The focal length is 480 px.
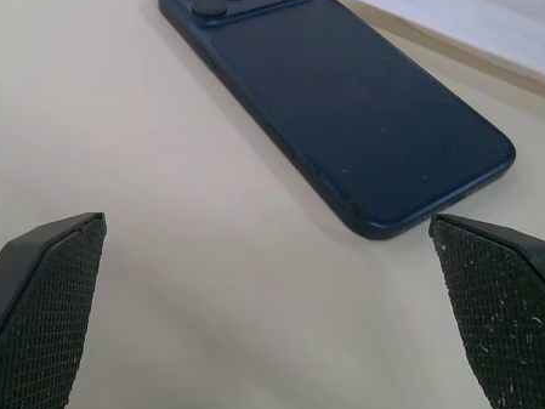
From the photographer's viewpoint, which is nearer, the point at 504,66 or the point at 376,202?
the point at 376,202

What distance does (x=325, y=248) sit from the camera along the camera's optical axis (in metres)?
0.150

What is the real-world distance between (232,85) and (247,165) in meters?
0.036

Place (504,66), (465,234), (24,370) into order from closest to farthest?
(24,370), (465,234), (504,66)

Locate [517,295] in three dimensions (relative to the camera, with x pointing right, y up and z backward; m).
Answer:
(0.038, -0.014, -0.078)

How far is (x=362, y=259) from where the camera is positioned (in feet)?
0.493

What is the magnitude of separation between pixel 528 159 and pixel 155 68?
15.1 cm

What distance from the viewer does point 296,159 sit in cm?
16.1

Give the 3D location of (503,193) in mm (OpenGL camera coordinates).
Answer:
(82, 4, -178)

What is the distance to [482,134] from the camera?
0.178m

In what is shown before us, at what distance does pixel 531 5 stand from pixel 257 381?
23.0cm

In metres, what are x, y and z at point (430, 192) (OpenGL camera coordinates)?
(0.050, 0.004, -0.157)

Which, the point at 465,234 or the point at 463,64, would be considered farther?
the point at 463,64

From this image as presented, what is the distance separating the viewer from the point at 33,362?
0.213 ft

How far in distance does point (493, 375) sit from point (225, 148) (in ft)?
0.366

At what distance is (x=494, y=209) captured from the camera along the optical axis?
0.567ft

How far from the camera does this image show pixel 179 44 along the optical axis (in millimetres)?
200

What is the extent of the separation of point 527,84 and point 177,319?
0.187 metres

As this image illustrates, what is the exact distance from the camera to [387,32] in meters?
0.230

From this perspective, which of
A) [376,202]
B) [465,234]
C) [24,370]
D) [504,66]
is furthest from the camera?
[504,66]

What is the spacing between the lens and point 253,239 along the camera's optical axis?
5.79 inches

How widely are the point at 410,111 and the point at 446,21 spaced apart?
79mm

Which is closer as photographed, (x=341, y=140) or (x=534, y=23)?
(x=341, y=140)
